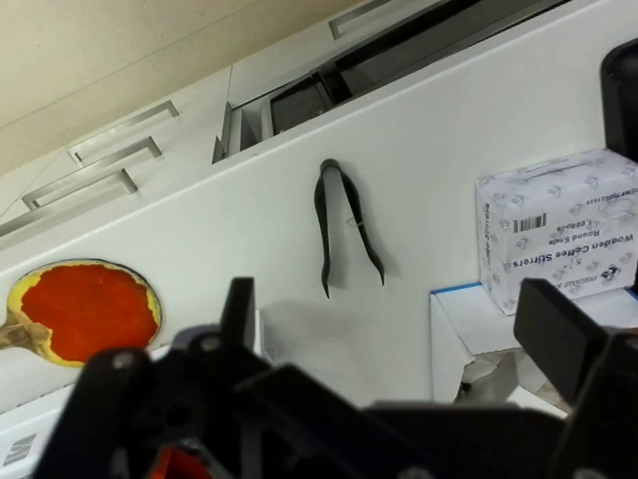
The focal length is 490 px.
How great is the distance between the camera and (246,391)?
90 millimetres

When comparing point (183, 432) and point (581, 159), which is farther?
point (581, 159)

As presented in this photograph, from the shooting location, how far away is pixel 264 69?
0.956 m

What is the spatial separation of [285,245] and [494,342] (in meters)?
0.260

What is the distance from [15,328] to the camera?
0.535 meters

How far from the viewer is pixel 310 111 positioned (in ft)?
2.216

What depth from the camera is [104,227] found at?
0.501 m

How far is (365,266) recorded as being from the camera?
59.0 centimetres

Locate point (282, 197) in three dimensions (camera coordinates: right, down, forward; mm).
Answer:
(-39, -45, 520)

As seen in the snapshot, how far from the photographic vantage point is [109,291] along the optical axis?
21.13 inches

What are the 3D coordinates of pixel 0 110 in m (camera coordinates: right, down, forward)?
(-0.791, -0.322, 1.175)

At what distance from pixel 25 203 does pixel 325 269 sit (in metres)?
0.492

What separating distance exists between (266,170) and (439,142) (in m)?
0.182

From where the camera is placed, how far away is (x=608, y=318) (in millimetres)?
558

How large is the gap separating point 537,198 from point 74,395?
49.3 centimetres

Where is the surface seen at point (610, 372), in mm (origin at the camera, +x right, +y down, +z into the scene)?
(58, 26, 100)

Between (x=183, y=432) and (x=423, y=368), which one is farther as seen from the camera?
(x=423, y=368)

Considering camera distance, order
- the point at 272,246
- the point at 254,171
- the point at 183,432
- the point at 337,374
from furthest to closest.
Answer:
the point at 337,374 > the point at 272,246 > the point at 254,171 > the point at 183,432

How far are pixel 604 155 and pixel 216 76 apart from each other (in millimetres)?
841

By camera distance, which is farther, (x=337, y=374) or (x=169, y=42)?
(x=169, y=42)

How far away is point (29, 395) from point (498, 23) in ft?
2.418

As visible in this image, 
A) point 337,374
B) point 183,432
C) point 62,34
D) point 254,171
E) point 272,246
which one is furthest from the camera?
point 62,34

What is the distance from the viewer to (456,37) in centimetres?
68.0
